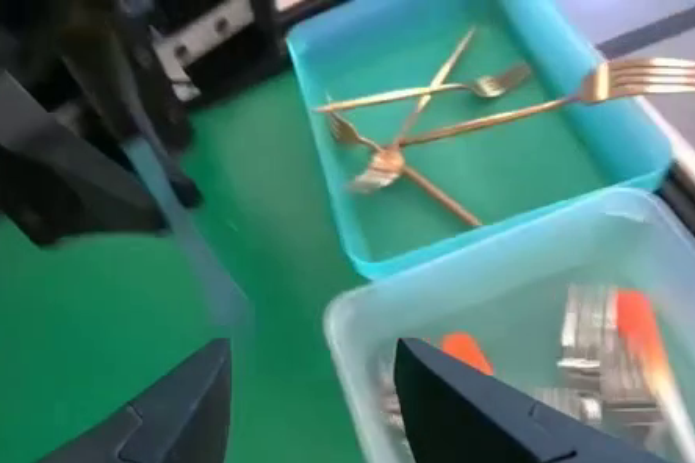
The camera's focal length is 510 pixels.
Query: tool tip to the gold forks located at [493, 85], distance please
[centimetres]
Result: Approximately 39.0 centimeters.
